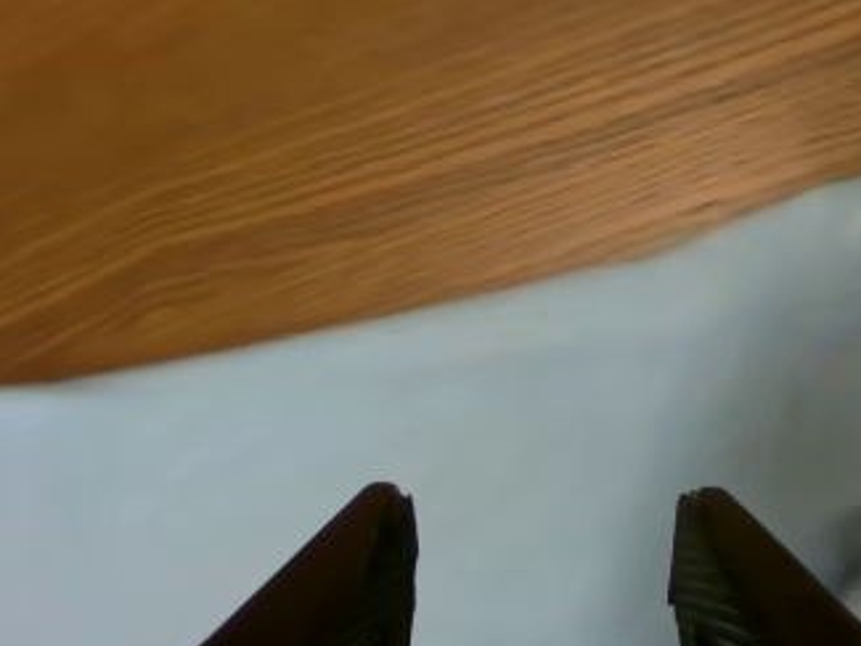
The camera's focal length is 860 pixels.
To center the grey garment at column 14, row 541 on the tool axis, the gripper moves 19.0cm left and 16.2cm down.
